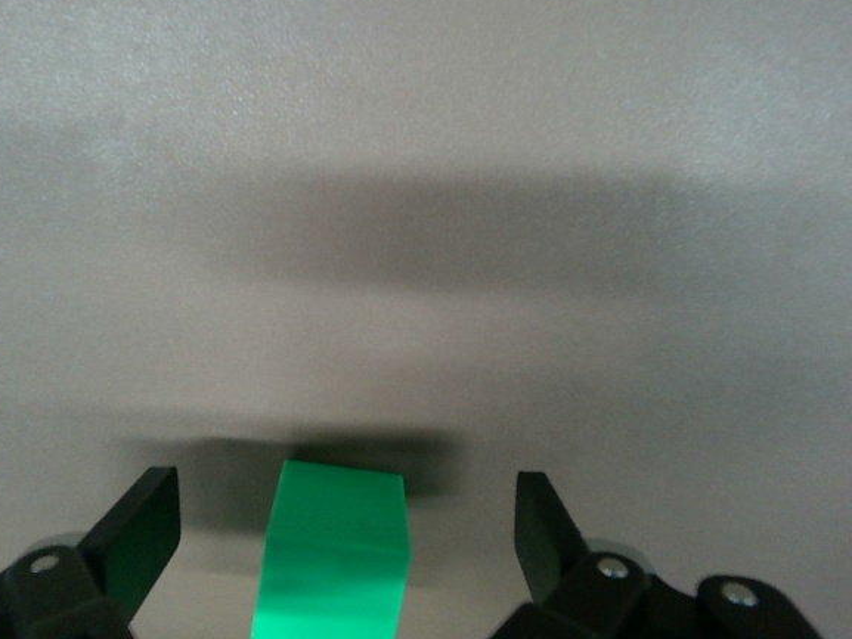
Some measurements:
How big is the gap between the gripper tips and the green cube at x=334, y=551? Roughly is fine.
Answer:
~0.04 m.
